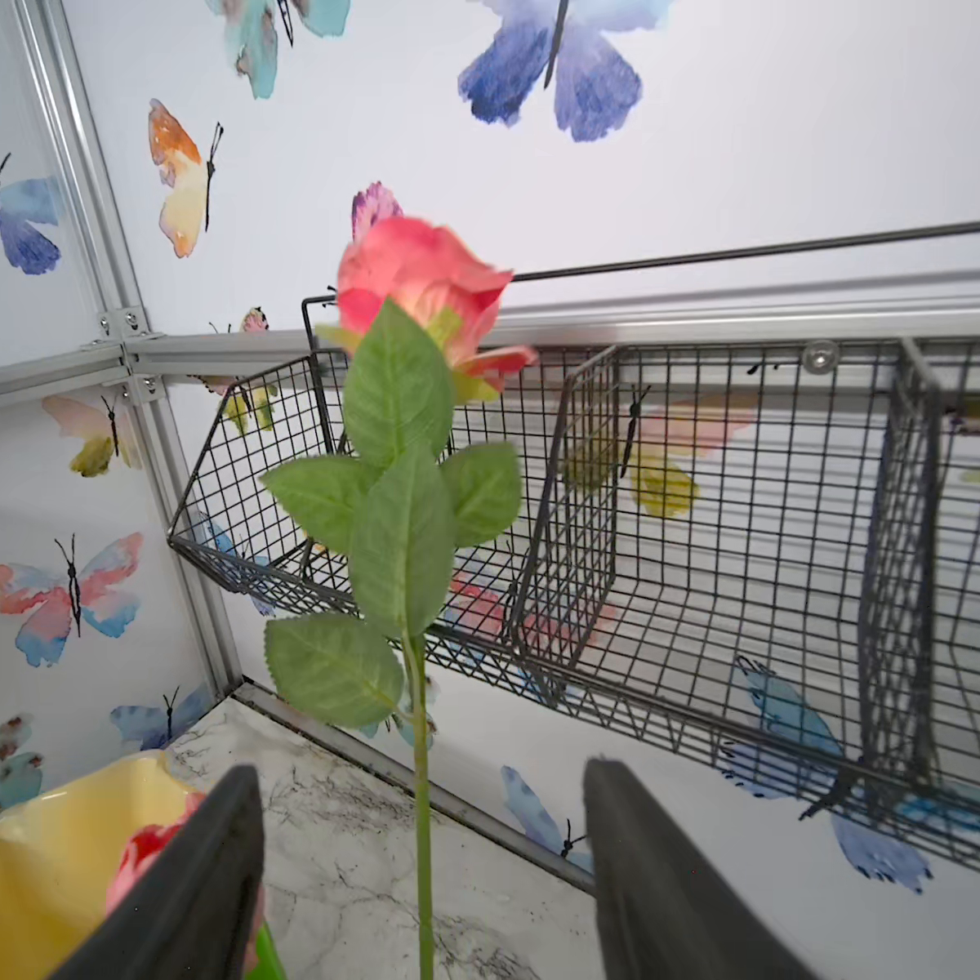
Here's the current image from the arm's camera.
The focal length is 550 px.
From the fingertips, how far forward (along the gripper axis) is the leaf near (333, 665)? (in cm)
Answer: 7.3 centimeters.
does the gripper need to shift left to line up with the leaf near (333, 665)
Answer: Yes.
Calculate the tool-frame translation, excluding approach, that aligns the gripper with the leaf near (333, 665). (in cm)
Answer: 2.6 centimeters left; 4.1 centimeters down.
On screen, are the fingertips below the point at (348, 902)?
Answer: No.
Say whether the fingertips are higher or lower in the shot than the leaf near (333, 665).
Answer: Lower.
